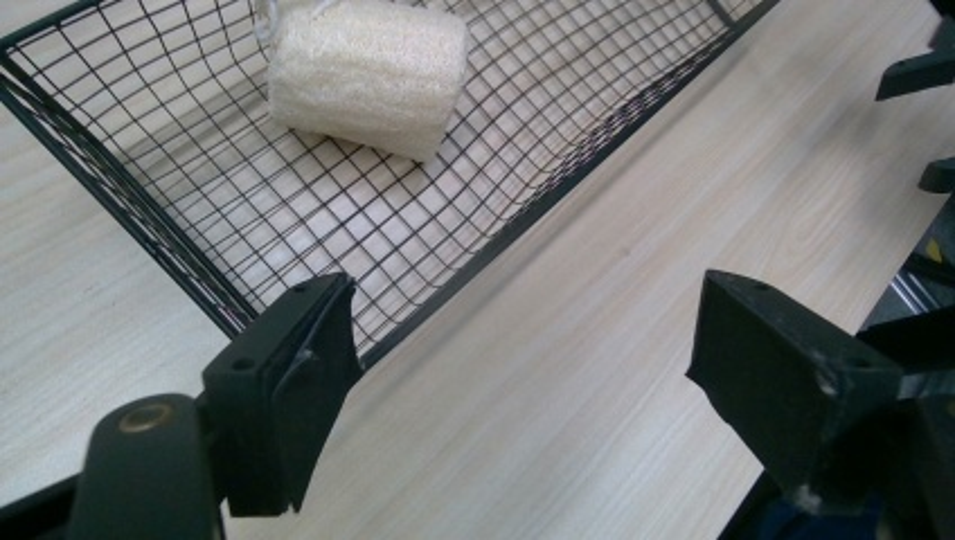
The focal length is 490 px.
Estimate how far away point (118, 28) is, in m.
0.211
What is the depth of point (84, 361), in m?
0.198
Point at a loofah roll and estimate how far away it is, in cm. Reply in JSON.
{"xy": [372, 77], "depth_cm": 19.9}
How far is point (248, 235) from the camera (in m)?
0.225
